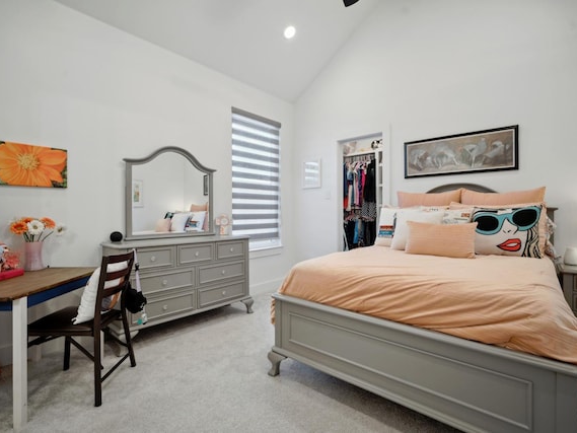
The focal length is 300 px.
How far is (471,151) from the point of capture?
3.06 metres

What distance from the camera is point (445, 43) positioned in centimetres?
322

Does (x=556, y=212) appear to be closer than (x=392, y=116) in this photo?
Yes

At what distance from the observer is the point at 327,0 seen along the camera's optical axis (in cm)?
338

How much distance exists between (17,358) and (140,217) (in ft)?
4.86

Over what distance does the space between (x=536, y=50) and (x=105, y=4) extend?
12.6ft

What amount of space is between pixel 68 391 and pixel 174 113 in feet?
8.33

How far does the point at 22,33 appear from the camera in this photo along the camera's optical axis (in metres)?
2.22

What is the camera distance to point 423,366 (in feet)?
4.68

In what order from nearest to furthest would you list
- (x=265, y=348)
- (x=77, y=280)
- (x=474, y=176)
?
1. (x=77, y=280)
2. (x=265, y=348)
3. (x=474, y=176)

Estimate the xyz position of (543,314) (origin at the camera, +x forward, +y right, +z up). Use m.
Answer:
(1.14, 0.99, -0.38)

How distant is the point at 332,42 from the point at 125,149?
2.90 metres

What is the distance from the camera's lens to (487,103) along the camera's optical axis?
2963mm

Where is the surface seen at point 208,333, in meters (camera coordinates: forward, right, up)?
(2.70, -0.73, -1.06)

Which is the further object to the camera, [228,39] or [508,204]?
[228,39]

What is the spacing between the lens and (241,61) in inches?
139

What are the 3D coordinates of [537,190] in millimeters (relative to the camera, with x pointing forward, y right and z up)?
(2539, 2144, 226)

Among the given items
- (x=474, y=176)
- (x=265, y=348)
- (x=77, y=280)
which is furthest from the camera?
(x=474, y=176)

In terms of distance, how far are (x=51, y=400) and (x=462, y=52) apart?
4481 millimetres

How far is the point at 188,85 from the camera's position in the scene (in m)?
3.25

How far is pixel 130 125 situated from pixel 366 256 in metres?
2.45

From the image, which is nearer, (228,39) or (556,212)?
(556,212)

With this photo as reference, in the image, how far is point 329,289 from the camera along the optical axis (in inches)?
70.1
